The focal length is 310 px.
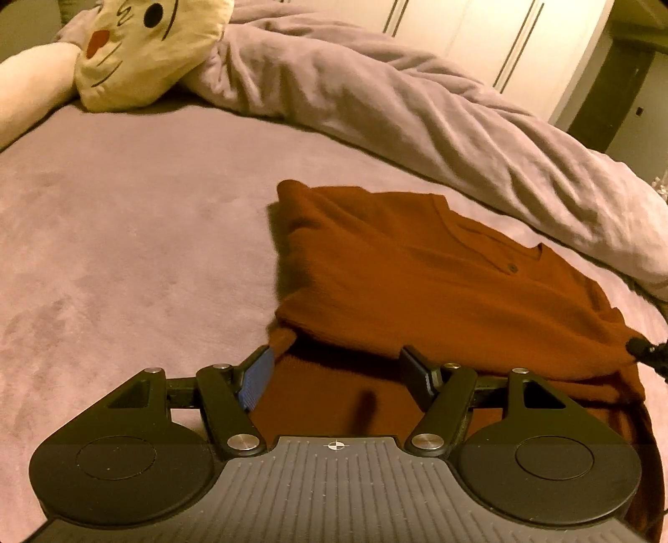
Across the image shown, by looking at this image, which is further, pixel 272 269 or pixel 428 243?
pixel 428 243

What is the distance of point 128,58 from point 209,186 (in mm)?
279

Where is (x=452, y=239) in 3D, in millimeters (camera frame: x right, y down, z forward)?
(127, -40, 319)

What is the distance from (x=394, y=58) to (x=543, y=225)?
0.398 metres

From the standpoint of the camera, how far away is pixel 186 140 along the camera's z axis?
1.073ft

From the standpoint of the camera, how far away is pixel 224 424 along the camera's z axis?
66 mm

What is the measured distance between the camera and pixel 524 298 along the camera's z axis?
10.53 inches

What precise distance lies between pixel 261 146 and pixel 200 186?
11.6 cm

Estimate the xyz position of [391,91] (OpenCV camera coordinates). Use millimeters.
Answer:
(79, -263, 383)

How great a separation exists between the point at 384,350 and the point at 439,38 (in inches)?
82.85

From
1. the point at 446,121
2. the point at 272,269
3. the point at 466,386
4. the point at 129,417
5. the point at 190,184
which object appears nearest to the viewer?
the point at 129,417

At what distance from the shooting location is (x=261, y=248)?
9.69 inches

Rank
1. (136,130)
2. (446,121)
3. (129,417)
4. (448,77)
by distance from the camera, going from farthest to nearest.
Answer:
(448,77) > (446,121) > (136,130) > (129,417)

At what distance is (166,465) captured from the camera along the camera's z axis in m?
0.048

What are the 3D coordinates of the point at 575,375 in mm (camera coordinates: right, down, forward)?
(217, 89, 208)

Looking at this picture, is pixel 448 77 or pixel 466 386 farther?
pixel 448 77

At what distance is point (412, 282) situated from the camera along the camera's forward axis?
23.5 cm

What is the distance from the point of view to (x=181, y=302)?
19.1cm

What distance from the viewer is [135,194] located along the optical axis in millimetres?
246

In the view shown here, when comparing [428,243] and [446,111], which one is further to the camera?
[446,111]

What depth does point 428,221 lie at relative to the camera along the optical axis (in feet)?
1.074

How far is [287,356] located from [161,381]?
3.81 inches

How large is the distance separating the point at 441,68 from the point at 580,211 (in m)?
0.368
